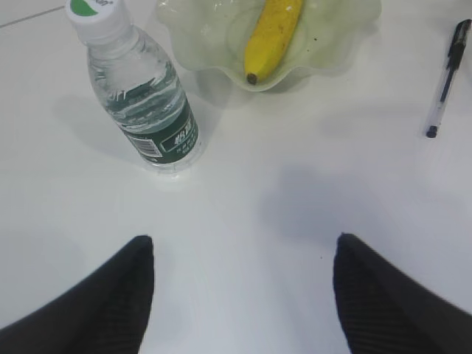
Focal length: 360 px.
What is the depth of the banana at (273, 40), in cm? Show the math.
Real span ~ 3.7 cm
Edges: (253, 32), (287, 46)
Span in the image = sqrt((287 - 253)**2 + (46 - 32)**2) = 37 px
Depth = focal length * real span / span in the image = 360 * 3.7 / 37 = 36.0 cm
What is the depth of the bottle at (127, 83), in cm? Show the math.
Real span ~ 5.5 cm
Edges: (97, 96), (172, 65)
Span in the image = sqrt((172 - 97)**2 + (96 - 65)**2) = 81 px
Depth = focal length * real span / span in the image = 360 * 5.5 / 81 = 24.4 cm
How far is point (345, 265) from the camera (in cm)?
10.7
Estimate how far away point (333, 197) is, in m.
0.32
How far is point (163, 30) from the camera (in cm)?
43.1
